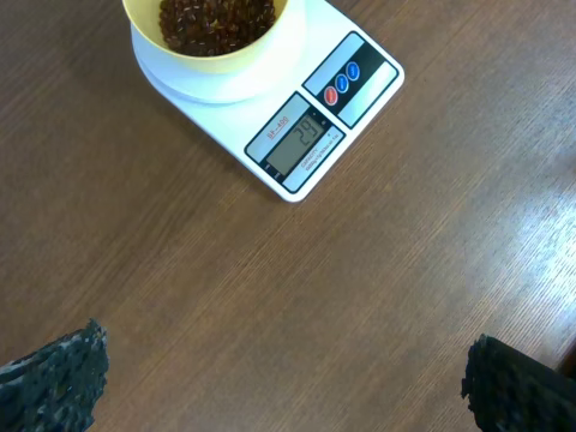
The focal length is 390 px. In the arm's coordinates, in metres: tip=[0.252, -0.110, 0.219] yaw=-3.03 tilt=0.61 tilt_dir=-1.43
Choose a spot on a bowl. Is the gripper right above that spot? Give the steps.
Bowl: at (225, 65)
Spot straight below the gripper: (296, 299)
Gap right in the image ≈ -0.052 m
Gap up in the image ≈ 0.168 m
Image right, in the arm's axes = (cos(yaw), sin(yaw)) = (cos(-3.03), sin(-3.03)) = (-0.994, -0.111)
Image up, in the arm's axes = (-sin(yaw), cos(yaw)) = (0.111, -0.994)
Move = gap right × image right + gap up × image up = -0.052 × (-0.994, -0.111) + 0.168 × (0.111, -0.994) = (0.070, -0.161) m
New position = tip + move = (0.252, -0.110) + (0.070, -0.161) = (0.322, -0.271) m
Length of the move = √(0.070² + (-0.161)²) = 0.176 m
Lined up (within 0.02 m)? 0.176 ≥ 0.02, so no
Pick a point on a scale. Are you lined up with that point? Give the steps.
Scale: at (286, 112)
Spot straight below the gripper: (296, 299)
Gap right in the image ≈ -0.009 m
Gap up in the image ≈ 0.152 m
Image right, in the arm's axes = (cos(yaw), sin(yaw)) = (cos(-3.03), sin(-3.03)) = (-0.994, -0.111)
Image up, in the arm's axes = (-sin(yaw), cos(yaw)) = (0.111, -0.994)
Move = gap right × image right + gap up × image up = -0.009 × (-0.994, -0.111) + 0.152 × (0.111, -0.994) = (0.026, -0.150) m
New position = tip + move = (0.252, -0.110) + (0.026, -0.150) = (0.278, -0.260) m
Length of the move = √(0.026² + (-0.150)²) = 0.152 m
Lined up (within 0.02 m)? 0.152 ≥ 0.02, so no
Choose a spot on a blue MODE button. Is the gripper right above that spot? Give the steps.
Blue MODE button: at (353, 67)
Spot straight below the gripper: (296, 299)
Gap right in the image ≈ 0.047 m
Gap up in the image ≈ 0.193 m
Image right, in the arm's axes = (cos(yaw), sin(yaw)) = (cos(-3.03), sin(-3.03)) = (-0.994, -0.111)
Image up, in the arm's axes = (-sin(yaw), cos(yaw)) = (0.111, -0.994)
Move = gap right × image right + gap up × image up = 0.047 × (-0.994, -0.111) + 0.193 × (0.111, -0.994) = (-0.025, -0.197) m
New position = tip + move = (0.252, -0.110) + (-0.025, -0.197) = (0.227, -0.307) m
Length of the move = √((-0.025)² + (-0.197)²) = 0.199 m
Lined up (within 0.02 m)? 0.199 ≥ 0.02, so no
